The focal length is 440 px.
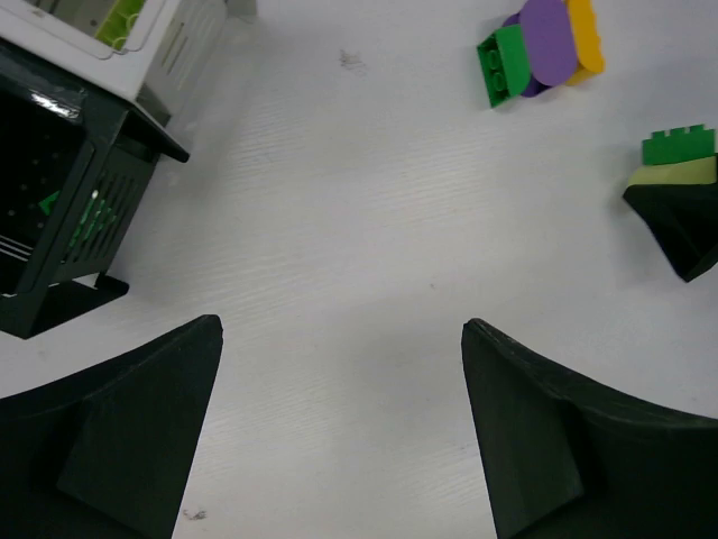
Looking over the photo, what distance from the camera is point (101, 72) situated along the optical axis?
6.79 inches

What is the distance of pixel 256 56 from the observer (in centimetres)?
30.2

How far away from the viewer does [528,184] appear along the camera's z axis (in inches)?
13.64

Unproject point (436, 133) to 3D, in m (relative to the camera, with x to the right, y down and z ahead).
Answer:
(0.062, -0.108, 0.330)

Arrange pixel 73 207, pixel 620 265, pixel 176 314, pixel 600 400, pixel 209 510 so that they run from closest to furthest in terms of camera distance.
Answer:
pixel 600 400 → pixel 73 207 → pixel 176 314 → pixel 209 510 → pixel 620 265

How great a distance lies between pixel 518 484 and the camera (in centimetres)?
9.7

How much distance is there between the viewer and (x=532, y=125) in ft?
1.121

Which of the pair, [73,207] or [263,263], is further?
[263,263]

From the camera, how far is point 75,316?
0.734 ft

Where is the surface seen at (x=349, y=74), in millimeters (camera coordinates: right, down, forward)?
(-3, -145, 314)

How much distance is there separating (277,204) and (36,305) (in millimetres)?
169

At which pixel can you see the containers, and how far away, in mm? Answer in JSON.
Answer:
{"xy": [67, 191], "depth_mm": 176}

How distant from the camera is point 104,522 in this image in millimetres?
83

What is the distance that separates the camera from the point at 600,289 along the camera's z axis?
368mm

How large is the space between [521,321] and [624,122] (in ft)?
0.600

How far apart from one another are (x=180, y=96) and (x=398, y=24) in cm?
16.4

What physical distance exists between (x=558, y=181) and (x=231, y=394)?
0.999 ft

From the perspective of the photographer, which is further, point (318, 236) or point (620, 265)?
point (620, 265)
